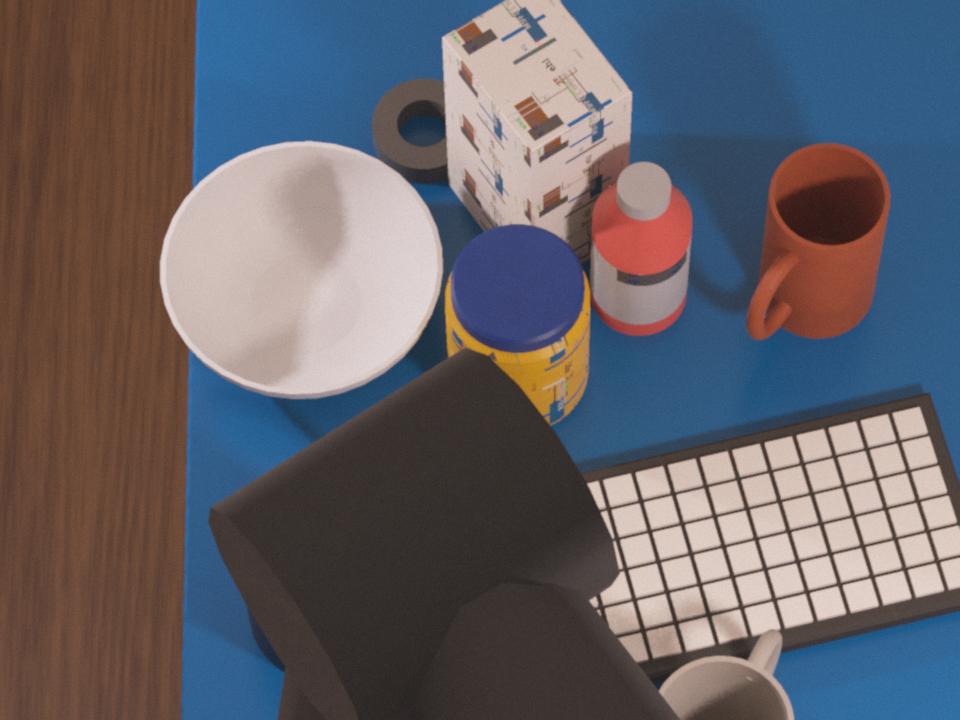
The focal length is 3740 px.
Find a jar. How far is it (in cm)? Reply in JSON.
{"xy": [524, 312], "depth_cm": 206.0}
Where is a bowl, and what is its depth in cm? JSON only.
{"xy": [301, 269], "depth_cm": 220.2}
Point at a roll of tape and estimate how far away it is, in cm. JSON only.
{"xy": [393, 119], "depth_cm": 222.7}
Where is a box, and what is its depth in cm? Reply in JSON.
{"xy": [533, 120], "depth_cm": 204.8}
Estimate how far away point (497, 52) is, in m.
2.067
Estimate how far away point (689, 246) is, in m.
2.126
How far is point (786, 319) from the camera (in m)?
2.173
